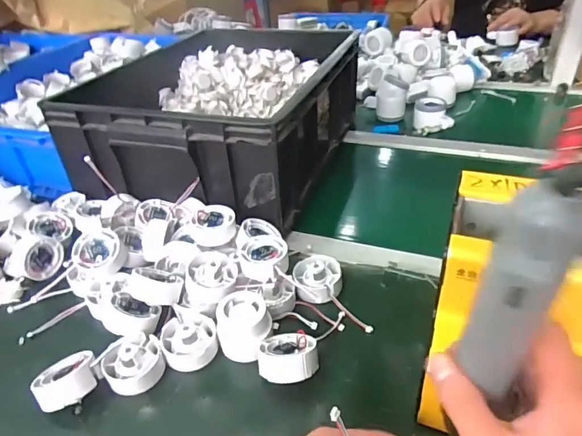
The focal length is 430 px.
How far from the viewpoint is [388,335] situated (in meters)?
0.427

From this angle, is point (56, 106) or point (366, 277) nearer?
point (366, 277)

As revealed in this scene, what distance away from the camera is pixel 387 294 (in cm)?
47.4

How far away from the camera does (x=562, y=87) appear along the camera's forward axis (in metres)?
0.943

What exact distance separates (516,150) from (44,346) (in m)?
0.737

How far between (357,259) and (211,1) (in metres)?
1.622

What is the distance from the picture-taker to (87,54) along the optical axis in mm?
1091

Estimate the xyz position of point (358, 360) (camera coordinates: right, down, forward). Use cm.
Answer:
(6.4, 13.4, 40.6)

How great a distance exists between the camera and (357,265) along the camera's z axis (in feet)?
1.702

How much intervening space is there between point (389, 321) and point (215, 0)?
1.747 m

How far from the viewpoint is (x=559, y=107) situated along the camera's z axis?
943 mm

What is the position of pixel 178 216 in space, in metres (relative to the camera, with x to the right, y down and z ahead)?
(-0.154, -0.002, 0.592)

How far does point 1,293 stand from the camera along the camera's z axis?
50.6 cm

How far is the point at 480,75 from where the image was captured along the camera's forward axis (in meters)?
0.996

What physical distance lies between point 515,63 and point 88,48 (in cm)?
106.8

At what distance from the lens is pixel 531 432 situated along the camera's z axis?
0.726ft

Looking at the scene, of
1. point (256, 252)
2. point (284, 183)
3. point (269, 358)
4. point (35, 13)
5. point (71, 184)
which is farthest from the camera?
point (35, 13)

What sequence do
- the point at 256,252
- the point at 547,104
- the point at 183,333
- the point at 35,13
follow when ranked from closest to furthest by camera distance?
the point at 183,333 → the point at 256,252 → the point at 547,104 → the point at 35,13

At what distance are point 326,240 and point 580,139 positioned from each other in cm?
73.0

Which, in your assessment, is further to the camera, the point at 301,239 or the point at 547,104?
the point at 547,104

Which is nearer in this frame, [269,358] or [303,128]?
[269,358]

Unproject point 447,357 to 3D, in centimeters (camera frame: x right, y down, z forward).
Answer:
(9.0, 8.1, 25.0)

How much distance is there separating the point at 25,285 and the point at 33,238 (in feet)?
0.199
